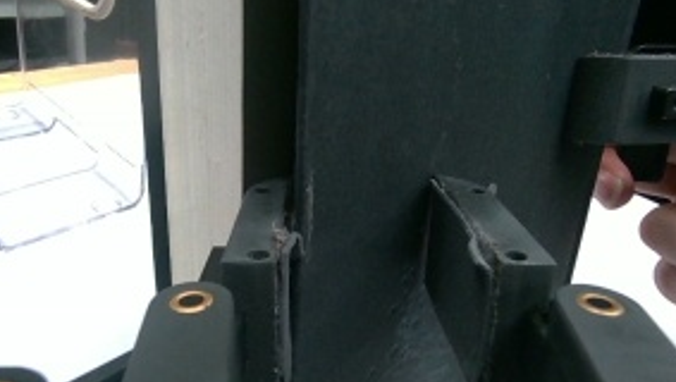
Q1. Estimate how far the book at (x=450, y=58) lies from the surface at (x=340, y=211) in the physical scene.
A. 2.3cm
B. 4.3cm
A1. B

Q2. From the camera, how far is the surface at (x=562, y=376)?
A. 6.7cm
B. 15.7cm
C. 24.1cm
D. 10.3cm
A2. A

Q3. Can you tell me which is farther away, the surface at (x=507, y=373) or the book at (x=450, y=58)?
A. the surface at (x=507, y=373)
B. the book at (x=450, y=58)
A3. B

Q4. What depth would a depth sensor at the camera report for the surface at (x=53, y=366)?
A. 12.1cm
B. 6.8cm
C. 21.6cm
A4. C

Q5. What's the as-the-crow-flies distance from the surface at (x=469, y=151) to the surface at (x=562, y=376)?
A. 7.0cm
B. 1.5cm
C. 15.1cm
D. 3.2cm
A5. A

